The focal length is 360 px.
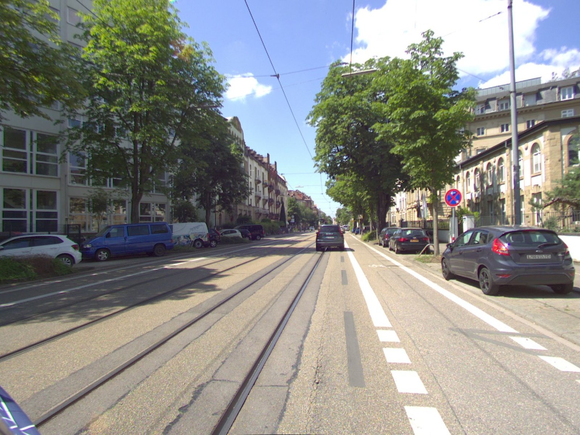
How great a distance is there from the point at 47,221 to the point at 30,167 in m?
3.57

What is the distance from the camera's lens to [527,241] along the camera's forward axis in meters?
7.53

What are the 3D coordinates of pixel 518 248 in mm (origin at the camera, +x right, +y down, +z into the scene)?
(4591, 595, 7332)

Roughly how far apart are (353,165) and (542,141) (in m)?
16.5

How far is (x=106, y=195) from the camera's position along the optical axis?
31.2 meters

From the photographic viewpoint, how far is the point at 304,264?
14.9m

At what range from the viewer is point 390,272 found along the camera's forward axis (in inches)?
481

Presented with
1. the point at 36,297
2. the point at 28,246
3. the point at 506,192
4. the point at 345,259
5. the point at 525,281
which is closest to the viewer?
the point at 525,281

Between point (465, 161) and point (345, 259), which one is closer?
point (345, 259)

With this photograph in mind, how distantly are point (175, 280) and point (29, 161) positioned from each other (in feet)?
62.7

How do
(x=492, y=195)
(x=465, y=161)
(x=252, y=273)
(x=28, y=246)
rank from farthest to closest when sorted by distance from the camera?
(x=465, y=161) → (x=492, y=195) → (x=28, y=246) → (x=252, y=273)

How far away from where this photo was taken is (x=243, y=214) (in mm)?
61712

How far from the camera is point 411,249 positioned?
756 inches

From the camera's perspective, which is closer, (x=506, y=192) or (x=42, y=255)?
(x=42, y=255)

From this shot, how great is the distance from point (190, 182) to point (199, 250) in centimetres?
800

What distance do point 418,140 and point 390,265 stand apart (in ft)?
16.4

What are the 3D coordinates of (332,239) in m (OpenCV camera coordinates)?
(2.48, 1.25, 21.02)

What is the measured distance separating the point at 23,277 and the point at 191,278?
199 inches

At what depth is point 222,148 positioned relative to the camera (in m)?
33.4

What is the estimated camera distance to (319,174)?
3952cm

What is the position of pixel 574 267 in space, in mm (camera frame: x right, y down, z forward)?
(5531, 950, 7134)

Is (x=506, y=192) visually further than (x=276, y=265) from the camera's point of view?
Yes

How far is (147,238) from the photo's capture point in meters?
19.9
